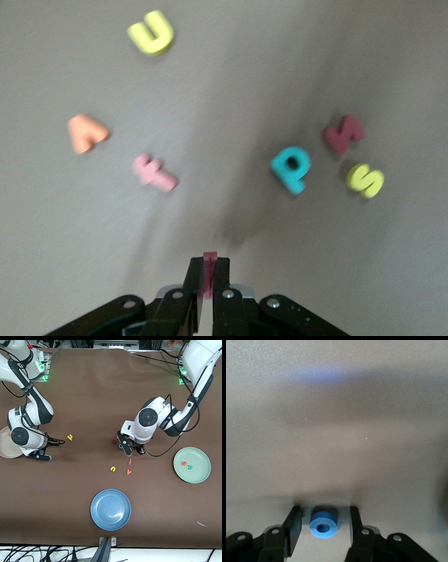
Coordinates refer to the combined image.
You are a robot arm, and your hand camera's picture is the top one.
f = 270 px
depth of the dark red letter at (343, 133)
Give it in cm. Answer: 20cm.
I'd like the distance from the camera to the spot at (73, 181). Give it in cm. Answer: 20cm.
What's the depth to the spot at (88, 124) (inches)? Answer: 7in.
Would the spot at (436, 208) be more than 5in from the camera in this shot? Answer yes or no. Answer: Yes.
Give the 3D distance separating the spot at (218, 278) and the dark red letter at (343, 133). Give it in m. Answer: 0.14m.
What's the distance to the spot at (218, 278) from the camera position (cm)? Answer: 14cm.
